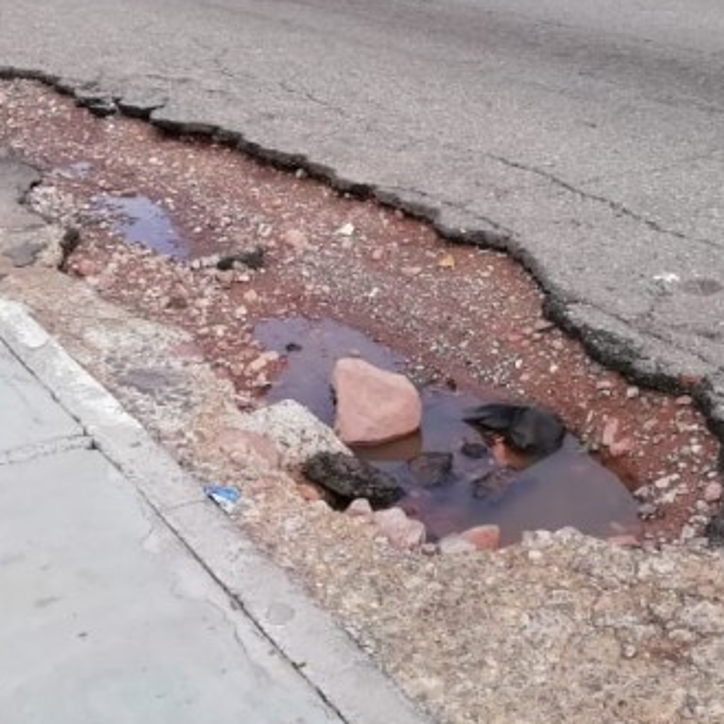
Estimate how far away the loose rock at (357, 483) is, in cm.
421.9
